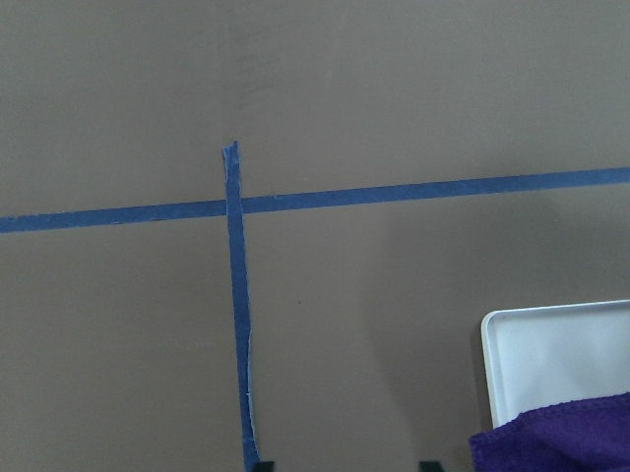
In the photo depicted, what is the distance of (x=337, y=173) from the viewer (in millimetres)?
285

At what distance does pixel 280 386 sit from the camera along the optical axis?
0.876ft

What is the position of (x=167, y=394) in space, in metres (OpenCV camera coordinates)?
(-0.086, 0.091, 0.265)

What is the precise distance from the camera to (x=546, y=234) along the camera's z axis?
0.924ft

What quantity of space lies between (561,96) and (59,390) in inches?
14.06

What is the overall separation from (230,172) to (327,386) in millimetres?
142

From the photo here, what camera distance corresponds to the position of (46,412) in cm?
26.3

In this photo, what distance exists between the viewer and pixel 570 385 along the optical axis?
27.0cm

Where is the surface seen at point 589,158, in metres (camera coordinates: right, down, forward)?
(0.173, -0.051, 0.289)

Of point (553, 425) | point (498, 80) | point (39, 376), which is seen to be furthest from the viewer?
point (498, 80)

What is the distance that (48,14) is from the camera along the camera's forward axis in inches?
11.67

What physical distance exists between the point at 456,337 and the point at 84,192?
0.794ft

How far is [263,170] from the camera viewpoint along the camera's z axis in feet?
0.93

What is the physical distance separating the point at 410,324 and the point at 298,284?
71 millimetres

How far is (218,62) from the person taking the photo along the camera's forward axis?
0.29 meters

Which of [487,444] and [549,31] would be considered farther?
[549,31]

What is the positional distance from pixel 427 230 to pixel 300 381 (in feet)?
0.39

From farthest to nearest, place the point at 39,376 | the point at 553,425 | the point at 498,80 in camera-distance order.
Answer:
the point at 498,80, the point at 39,376, the point at 553,425

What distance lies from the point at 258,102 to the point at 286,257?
10.0 cm

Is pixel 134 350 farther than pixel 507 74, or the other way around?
pixel 507 74

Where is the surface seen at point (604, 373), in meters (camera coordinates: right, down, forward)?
(0.172, 0.080, 0.271)

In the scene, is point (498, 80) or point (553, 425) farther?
point (498, 80)

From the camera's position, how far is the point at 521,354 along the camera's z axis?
27.1 cm
